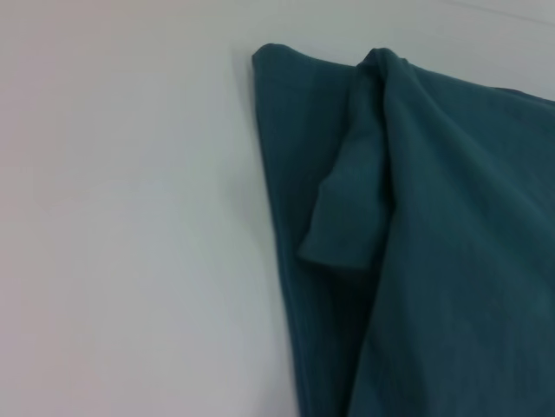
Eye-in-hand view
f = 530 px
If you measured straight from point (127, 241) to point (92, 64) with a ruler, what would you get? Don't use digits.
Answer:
Nine centimetres
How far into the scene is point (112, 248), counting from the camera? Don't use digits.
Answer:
Twenty-one centimetres
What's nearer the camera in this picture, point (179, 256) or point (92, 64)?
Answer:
Point (179, 256)
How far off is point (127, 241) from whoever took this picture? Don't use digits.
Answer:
Twenty-one centimetres
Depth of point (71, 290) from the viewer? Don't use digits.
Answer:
Nineteen centimetres
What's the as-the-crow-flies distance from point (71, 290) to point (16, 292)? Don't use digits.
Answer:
Two centimetres
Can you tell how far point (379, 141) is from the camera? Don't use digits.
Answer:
Twenty-seven centimetres
